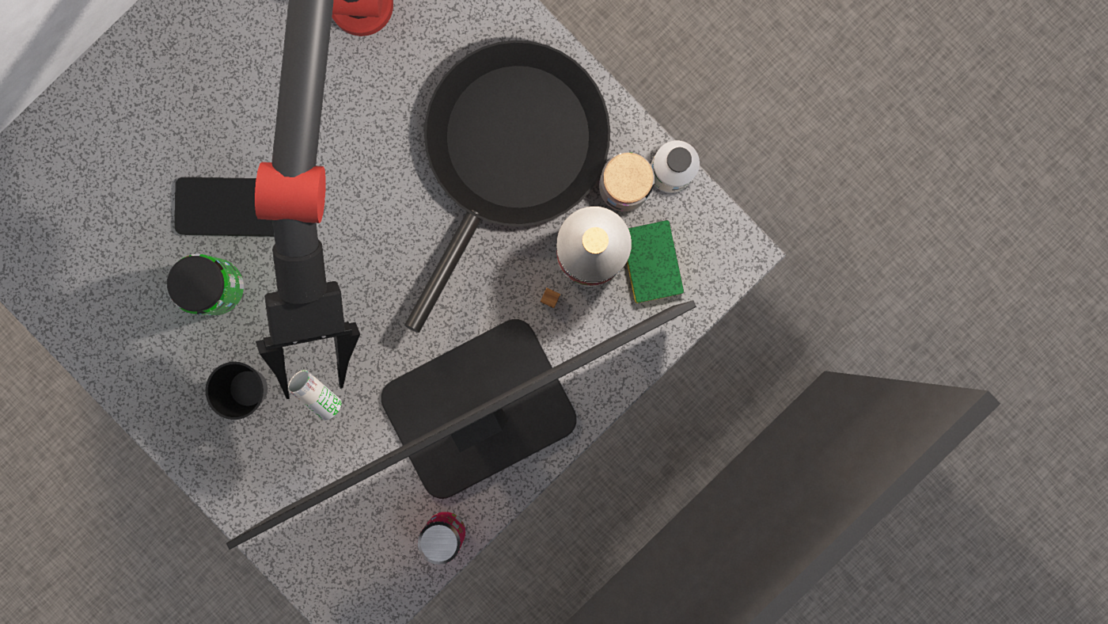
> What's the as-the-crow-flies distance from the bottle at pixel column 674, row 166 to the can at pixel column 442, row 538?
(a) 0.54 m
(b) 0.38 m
(a) 0.54 m
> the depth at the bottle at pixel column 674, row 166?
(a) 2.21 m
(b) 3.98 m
(a) 2.21 m
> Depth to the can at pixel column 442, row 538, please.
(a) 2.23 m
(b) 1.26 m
(a) 2.23 m
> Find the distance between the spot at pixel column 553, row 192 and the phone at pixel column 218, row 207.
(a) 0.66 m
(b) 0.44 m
(b) 0.44 m
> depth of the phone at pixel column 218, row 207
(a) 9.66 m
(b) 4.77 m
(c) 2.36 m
(c) 2.36 m
